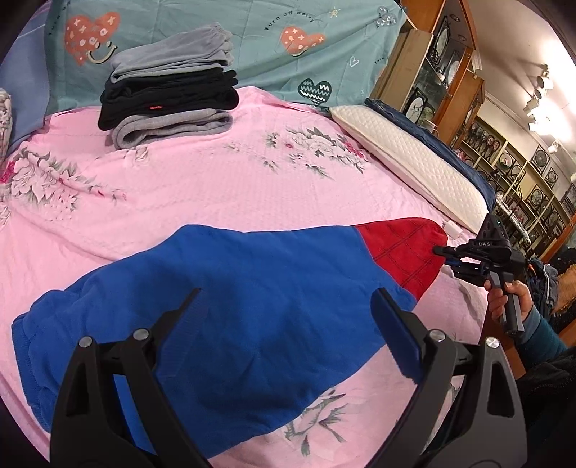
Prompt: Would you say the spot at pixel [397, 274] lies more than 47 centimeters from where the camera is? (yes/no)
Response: No

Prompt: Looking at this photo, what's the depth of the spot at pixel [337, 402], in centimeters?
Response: 15.0 centimeters

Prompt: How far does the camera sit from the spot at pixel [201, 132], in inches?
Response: 14.3 inches

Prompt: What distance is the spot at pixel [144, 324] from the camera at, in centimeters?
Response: 13.8 centimeters

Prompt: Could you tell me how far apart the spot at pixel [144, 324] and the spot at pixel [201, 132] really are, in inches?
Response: 13.5 inches

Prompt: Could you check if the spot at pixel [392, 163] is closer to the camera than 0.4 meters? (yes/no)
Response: No

